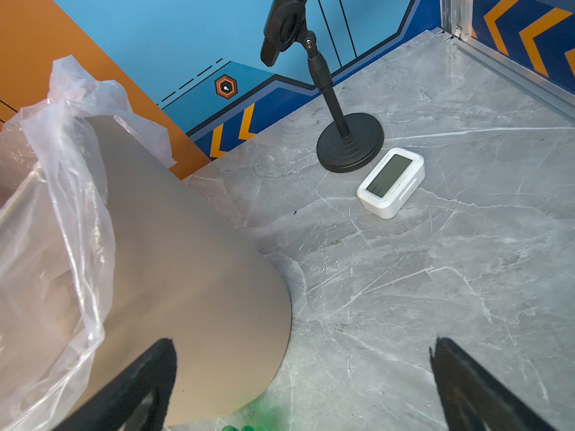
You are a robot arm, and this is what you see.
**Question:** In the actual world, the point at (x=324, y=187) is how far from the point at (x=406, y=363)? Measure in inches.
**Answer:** 9.8 inches.

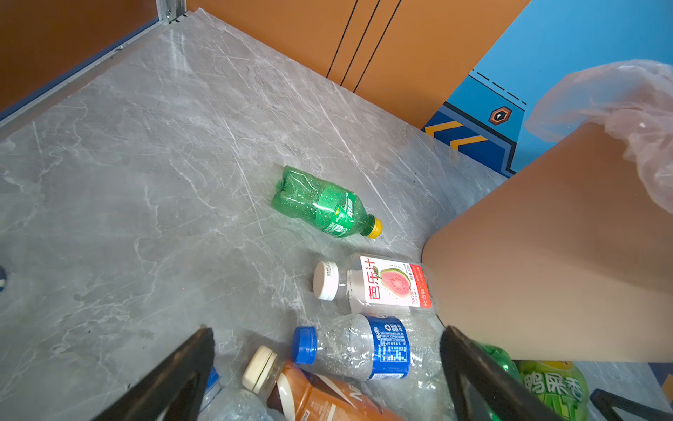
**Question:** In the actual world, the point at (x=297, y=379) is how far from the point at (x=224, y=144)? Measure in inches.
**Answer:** 11.5 inches.

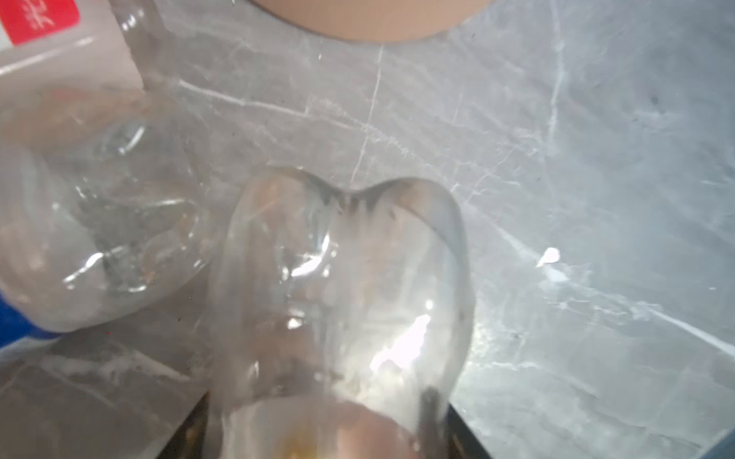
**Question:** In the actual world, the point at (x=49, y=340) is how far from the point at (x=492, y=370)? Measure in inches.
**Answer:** 6.6 inches.

